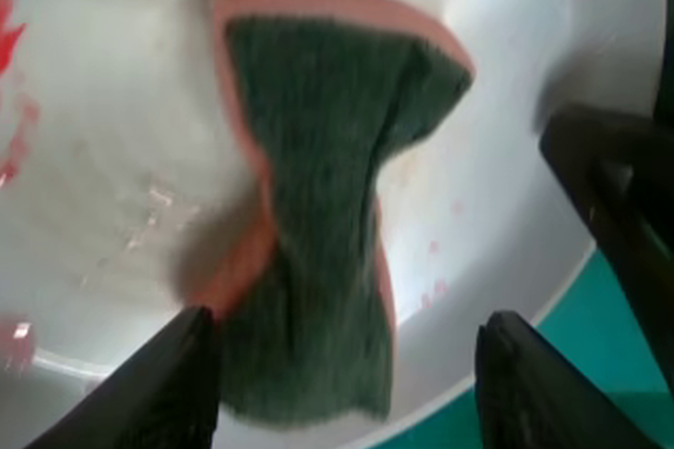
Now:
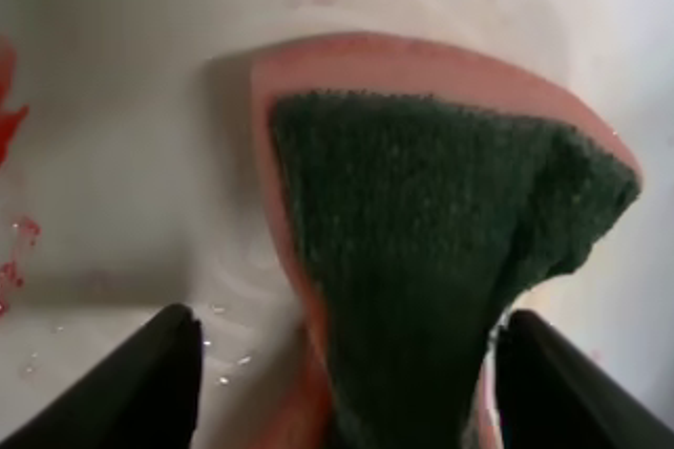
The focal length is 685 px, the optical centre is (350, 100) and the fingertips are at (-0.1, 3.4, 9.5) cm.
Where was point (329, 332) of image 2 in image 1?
[270, 179]
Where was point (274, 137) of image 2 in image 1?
[228, 44]
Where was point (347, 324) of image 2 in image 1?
[280, 170]
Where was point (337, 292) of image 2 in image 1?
[273, 149]
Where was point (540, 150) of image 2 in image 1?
[403, 53]
